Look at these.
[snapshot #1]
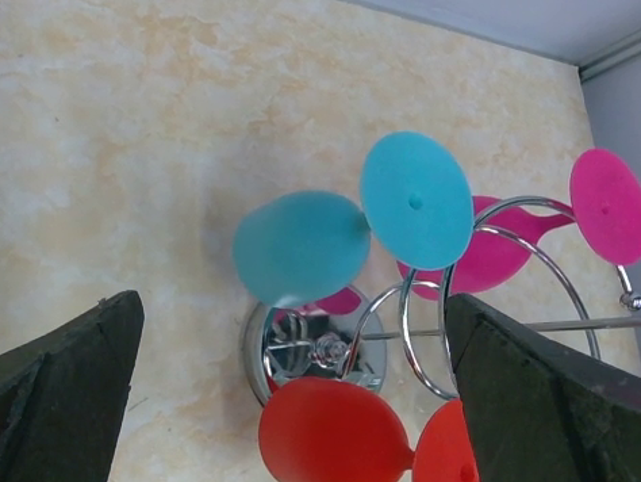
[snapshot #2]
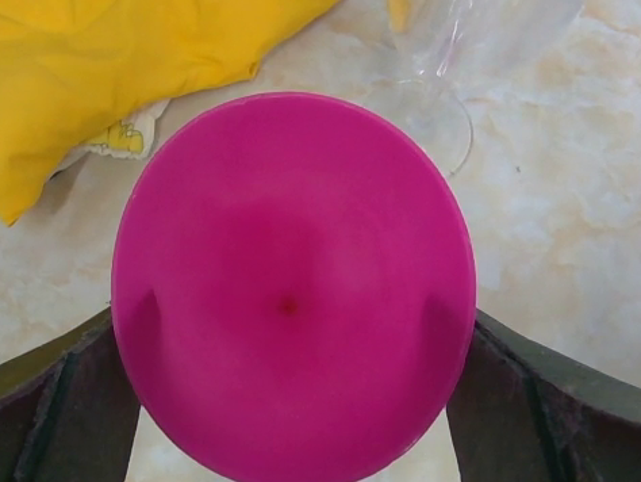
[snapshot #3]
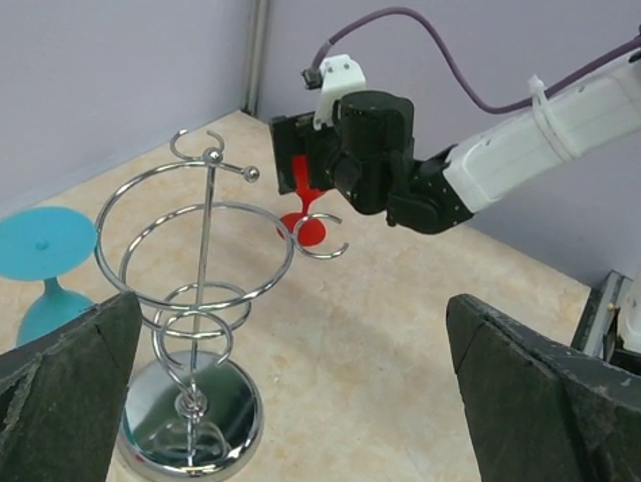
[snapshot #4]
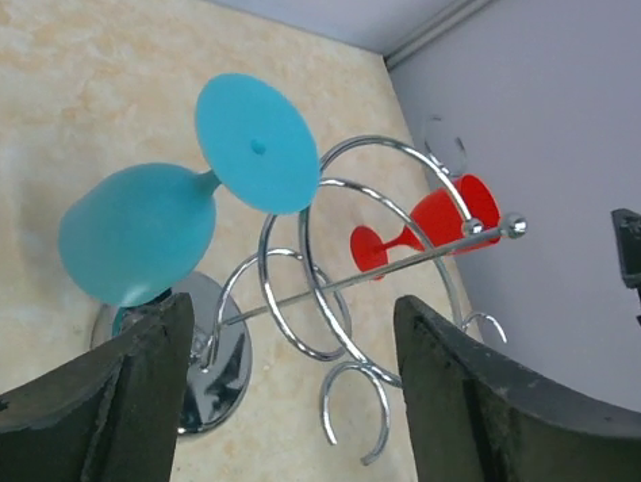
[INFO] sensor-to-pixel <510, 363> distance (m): 0.097
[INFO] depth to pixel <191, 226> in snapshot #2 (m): 0.130
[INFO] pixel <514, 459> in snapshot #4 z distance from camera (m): 0.067
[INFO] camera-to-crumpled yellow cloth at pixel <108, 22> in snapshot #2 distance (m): 0.285
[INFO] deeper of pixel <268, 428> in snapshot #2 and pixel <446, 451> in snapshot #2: pixel <446, 451> in snapshot #2
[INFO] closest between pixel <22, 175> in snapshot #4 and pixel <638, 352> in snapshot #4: pixel <22, 175> in snapshot #4
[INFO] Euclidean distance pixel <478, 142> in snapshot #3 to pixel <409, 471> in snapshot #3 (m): 0.329
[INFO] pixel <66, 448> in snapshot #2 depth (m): 0.091
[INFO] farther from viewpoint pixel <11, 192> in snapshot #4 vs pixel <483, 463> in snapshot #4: pixel <11, 192> in snapshot #4
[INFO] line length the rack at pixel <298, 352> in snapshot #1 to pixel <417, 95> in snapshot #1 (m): 0.359
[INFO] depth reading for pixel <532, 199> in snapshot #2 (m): 0.311
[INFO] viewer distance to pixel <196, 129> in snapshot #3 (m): 0.964
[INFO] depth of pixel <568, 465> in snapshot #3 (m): 0.086
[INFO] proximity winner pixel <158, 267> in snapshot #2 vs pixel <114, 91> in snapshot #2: pixel <158, 267> in snapshot #2
